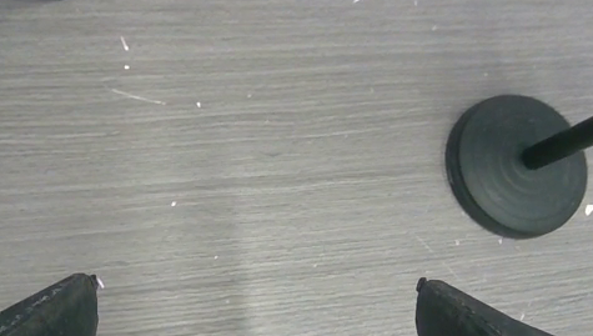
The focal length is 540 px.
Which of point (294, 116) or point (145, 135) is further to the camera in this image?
point (294, 116)

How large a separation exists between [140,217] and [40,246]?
0.065m

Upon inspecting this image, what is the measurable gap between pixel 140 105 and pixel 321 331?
0.647ft

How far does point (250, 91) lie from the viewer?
39.1cm

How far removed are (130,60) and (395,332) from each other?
0.263 metres

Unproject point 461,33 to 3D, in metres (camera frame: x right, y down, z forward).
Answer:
(0.129, -0.105, 0.443)

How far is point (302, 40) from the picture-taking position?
411mm

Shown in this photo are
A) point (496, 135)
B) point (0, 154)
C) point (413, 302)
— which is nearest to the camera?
point (0, 154)

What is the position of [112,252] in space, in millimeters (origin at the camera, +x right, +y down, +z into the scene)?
(-119, 55, 340)

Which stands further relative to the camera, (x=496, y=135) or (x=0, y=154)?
(x=496, y=135)

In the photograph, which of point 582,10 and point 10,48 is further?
point 582,10

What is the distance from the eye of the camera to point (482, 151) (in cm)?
39.9

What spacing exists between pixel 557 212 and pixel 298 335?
0.210 metres

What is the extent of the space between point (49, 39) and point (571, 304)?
419 mm

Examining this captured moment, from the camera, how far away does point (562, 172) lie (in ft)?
1.335

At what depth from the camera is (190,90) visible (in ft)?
1.250

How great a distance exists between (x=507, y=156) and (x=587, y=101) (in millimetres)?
106

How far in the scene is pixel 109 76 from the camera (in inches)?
14.60

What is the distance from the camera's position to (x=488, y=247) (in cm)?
39.9

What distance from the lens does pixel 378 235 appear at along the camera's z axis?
38.3cm

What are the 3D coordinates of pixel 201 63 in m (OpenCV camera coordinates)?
(-0.068, -0.074, 0.388)

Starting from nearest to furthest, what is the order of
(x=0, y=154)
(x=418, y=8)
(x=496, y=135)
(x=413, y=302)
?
(x=0, y=154) → (x=413, y=302) → (x=496, y=135) → (x=418, y=8)

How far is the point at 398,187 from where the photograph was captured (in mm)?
396
